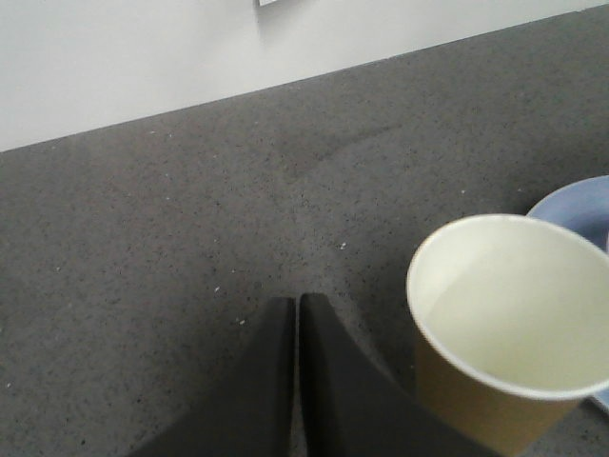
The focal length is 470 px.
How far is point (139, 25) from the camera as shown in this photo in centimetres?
47.6

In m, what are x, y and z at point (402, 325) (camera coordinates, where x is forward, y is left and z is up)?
(0.325, -0.073, -0.082)

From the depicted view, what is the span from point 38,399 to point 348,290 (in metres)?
0.22

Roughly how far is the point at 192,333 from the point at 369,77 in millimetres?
367

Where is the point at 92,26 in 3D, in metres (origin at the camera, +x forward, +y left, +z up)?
(0.465, 0.198, 0.176)

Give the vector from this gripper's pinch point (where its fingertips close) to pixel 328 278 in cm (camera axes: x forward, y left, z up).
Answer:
(23.7, -2.5, -2.5)

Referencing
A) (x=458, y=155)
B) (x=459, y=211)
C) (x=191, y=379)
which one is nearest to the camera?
(x=191, y=379)

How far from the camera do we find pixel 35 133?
20.58 inches

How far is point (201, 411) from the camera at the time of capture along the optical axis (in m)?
0.07

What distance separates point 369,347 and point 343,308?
0.04 m

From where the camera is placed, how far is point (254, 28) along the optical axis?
51.0 centimetres

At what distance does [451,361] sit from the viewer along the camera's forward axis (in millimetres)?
176

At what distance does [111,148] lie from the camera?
1.650 ft

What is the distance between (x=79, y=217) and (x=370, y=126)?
0.970 ft

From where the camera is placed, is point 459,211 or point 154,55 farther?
point 154,55

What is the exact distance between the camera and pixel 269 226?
40.2 centimetres

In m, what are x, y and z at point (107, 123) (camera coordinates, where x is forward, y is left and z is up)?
(0.537, 0.213, 0.094)

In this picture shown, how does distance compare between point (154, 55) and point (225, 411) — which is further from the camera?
point (154, 55)

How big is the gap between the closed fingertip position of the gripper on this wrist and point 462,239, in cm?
13.2

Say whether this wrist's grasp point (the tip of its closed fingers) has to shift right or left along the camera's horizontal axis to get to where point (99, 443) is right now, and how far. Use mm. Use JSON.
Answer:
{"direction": "left", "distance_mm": 118}

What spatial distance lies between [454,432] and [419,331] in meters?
0.14

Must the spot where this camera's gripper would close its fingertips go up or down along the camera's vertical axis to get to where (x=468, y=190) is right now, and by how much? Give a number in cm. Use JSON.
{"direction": "up", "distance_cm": 4.3}

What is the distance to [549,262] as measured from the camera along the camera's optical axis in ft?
0.73

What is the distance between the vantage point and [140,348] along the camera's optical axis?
0.33 meters

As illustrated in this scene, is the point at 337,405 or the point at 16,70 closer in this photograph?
the point at 337,405

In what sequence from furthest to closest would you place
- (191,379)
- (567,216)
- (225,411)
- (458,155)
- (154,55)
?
(154,55), (458,155), (567,216), (191,379), (225,411)

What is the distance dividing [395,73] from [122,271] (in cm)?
37.7
